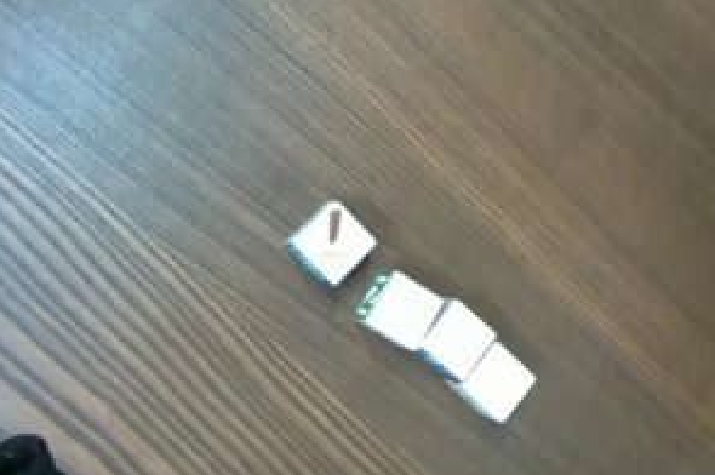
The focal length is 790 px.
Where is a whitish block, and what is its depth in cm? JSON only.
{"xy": [333, 243], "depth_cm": 38.2}
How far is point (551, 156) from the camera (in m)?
0.455
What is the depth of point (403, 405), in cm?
41.7
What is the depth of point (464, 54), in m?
0.444
